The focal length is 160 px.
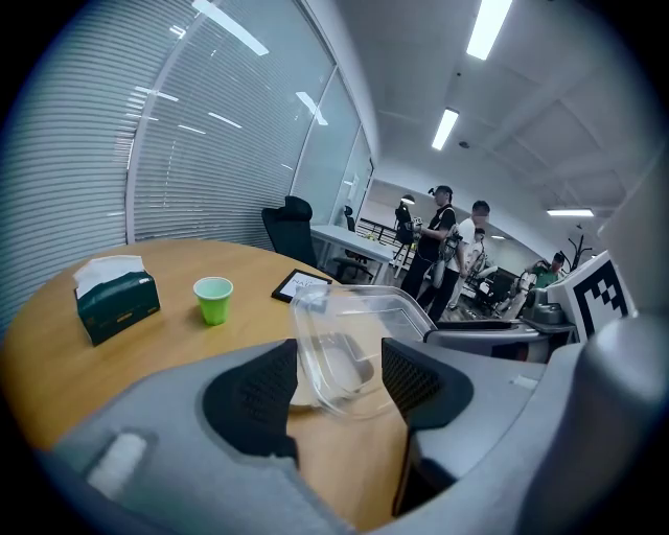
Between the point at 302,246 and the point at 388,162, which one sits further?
the point at 388,162

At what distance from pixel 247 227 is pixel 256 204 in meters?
0.17

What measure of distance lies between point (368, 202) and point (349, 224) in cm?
206.9

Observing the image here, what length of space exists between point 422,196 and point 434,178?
57.6 centimetres

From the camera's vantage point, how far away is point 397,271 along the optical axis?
3583mm

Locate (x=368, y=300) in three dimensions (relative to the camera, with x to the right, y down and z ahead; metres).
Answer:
(0.030, 0.033, 0.146)

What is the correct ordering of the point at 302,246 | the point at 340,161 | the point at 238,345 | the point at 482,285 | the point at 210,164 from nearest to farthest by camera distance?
the point at 238,345 < the point at 210,164 < the point at 302,246 < the point at 340,161 < the point at 482,285

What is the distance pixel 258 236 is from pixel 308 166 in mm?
820

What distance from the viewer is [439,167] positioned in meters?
3.19

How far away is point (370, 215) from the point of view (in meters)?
4.47

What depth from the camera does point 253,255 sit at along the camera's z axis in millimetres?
609

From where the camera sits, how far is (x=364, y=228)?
444.8 centimetres

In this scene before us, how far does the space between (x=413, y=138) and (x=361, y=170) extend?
174.3 cm

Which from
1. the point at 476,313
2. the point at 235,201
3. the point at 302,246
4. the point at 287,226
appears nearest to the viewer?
the point at 235,201

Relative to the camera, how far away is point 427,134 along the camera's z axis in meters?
2.55

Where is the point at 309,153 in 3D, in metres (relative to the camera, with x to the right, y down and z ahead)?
(-0.243, -1.031, 1.257)

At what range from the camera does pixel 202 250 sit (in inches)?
19.61

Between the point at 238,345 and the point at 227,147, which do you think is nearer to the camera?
the point at 238,345

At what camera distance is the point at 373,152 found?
3001mm

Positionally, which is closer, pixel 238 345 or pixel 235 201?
pixel 238 345

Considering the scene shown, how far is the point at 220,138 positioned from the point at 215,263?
657 millimetres

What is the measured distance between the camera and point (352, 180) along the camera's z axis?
8.703ft

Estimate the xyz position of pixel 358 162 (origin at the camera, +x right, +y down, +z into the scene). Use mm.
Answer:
(383, -1835, 2505)
